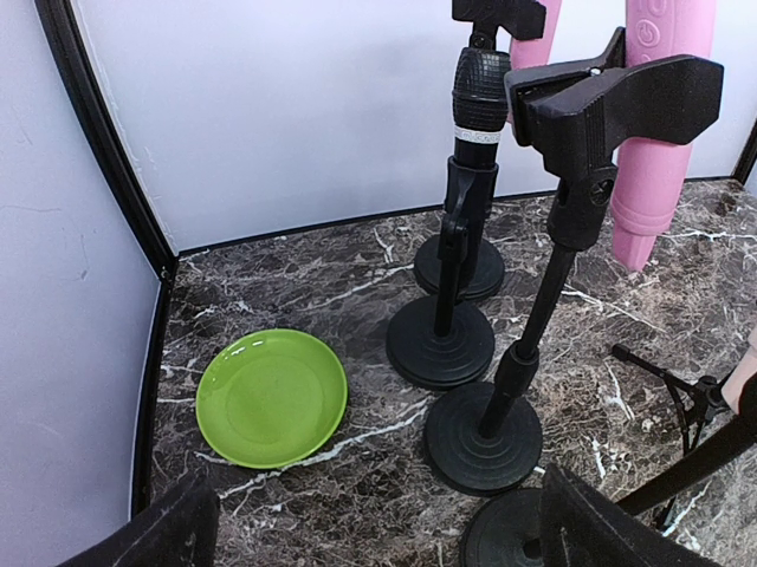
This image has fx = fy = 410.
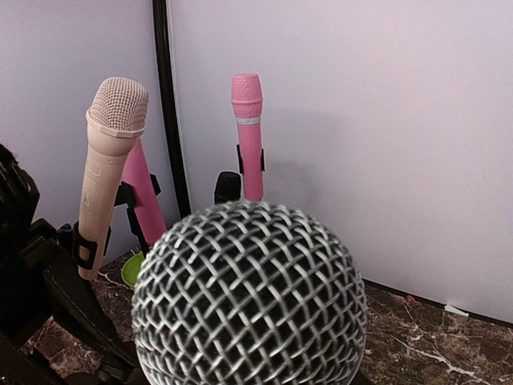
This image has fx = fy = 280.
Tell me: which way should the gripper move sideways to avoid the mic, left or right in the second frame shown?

Right.

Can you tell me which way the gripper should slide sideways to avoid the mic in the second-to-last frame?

Left.

